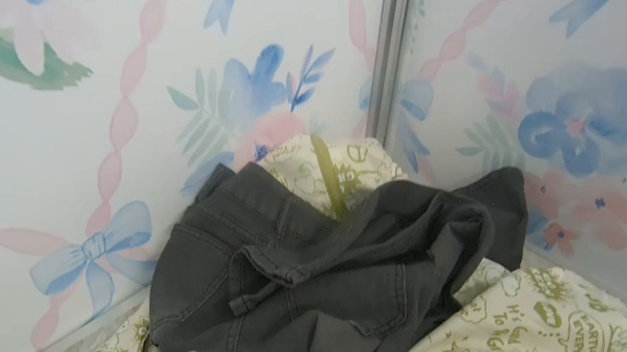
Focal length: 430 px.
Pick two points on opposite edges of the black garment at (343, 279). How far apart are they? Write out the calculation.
True size ~ 32.7 cm
Endpoints: (154, 277), (464, 281)
Size in pixels = sqrt((464 - 154)**2 + (281 - 277)**2) = 310 px
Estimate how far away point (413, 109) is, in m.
0.708
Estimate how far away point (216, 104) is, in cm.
51.9
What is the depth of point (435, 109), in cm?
67.8
